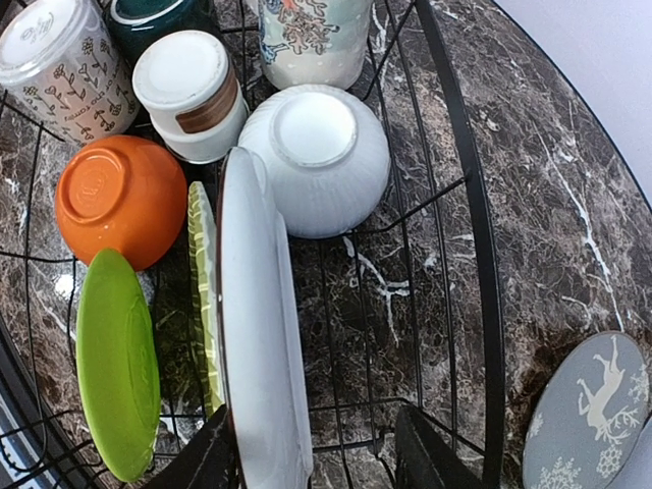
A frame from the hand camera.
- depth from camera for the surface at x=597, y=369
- It's about 28cm away.
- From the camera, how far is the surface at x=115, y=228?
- 21cm.
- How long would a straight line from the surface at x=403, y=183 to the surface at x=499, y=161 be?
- Around 11cm.
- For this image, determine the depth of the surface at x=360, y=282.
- About 29cm.
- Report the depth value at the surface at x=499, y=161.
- 31cm from the camera.
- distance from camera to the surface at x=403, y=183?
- I'd estimate 30cm.
